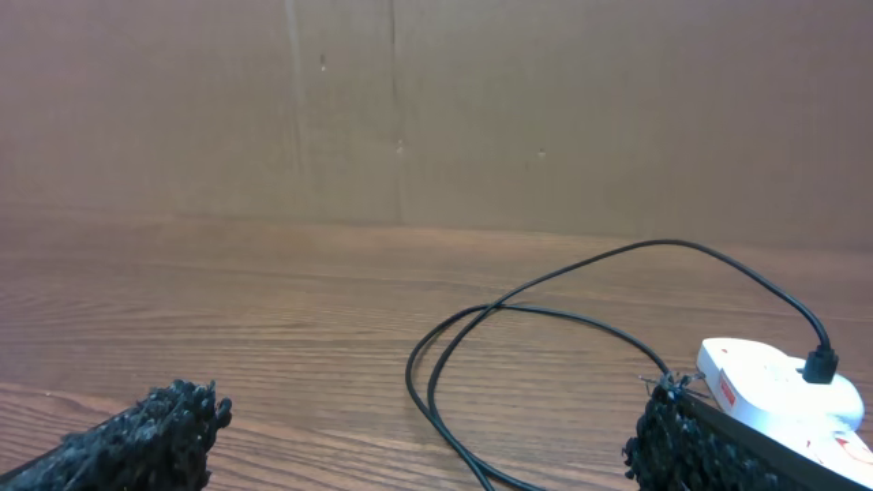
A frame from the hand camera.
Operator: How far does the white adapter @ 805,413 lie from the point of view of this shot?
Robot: 0.256 m
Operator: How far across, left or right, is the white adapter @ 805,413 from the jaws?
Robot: right: 0.217 m
